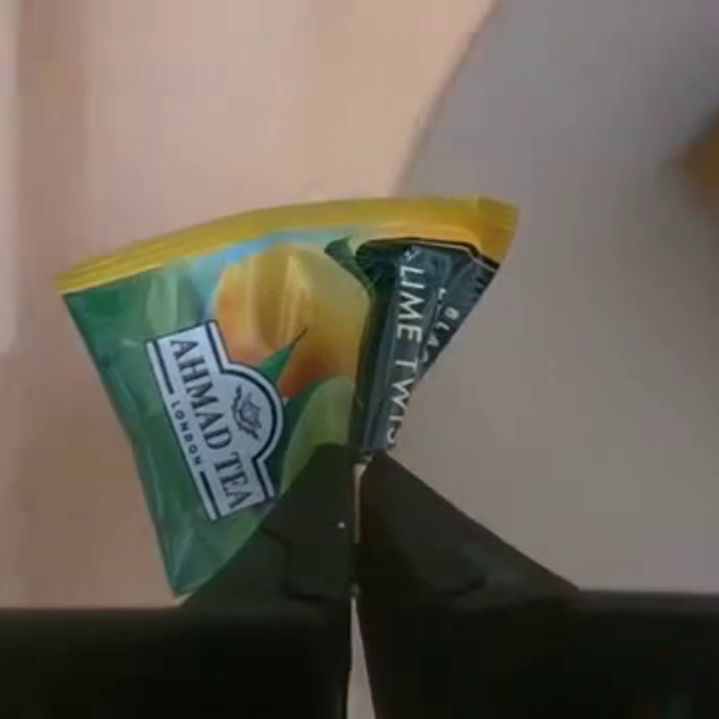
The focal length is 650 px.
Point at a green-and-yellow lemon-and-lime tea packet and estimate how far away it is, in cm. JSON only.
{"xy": [266, 320], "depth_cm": 10.9}
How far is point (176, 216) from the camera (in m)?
0.130
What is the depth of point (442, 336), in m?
0.112
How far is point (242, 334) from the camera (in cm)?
10.9
